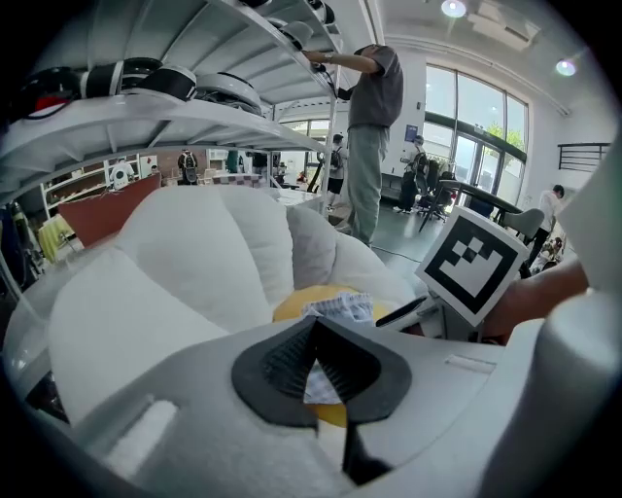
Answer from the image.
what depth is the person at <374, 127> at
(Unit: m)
0.581
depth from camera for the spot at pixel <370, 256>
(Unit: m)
0.579
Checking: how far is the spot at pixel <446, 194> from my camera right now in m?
2.283
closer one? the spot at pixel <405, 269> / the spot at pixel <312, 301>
spot at pixel <312, 301>
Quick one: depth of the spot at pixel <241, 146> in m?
0.877
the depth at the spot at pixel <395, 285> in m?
0.476
